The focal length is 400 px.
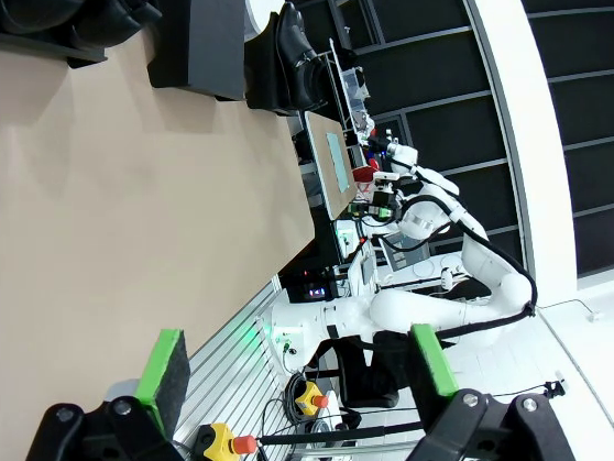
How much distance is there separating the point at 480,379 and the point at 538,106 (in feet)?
9.537

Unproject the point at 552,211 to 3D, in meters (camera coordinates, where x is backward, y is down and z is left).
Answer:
(-3.917, -0.202, -2.778)

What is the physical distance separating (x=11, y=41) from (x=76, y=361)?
0.974 ft

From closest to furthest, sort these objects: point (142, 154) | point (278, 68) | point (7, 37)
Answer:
1. point (7, 37)
2. point (142, 154)
3. point (278, 68)

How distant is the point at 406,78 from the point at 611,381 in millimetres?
3839

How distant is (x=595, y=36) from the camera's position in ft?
10.664

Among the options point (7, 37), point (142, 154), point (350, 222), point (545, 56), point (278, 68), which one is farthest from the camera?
point (545, 56)

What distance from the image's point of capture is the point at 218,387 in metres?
0.785

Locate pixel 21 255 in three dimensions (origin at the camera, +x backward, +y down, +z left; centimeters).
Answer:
(-28.6, 2.3, 24.9)

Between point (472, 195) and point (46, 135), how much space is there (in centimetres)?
476.3

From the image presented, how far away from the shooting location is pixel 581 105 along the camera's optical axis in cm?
354.4

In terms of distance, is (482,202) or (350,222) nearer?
(350,222)

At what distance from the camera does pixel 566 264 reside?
3998 millimetres

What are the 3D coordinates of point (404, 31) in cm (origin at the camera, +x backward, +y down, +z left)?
(-418.2, -232.5, -115.0)

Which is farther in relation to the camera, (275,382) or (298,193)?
(298,193)

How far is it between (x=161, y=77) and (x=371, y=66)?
14.388 feet

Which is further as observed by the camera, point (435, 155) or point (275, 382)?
point (435, 155)

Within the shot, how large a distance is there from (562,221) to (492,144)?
1.223 meters

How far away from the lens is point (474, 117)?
4241mm

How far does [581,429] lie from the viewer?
219.5 cm

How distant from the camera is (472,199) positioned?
14.873 feet

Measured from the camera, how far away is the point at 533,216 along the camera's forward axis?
4.006 m

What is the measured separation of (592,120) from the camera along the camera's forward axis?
11.628 ft
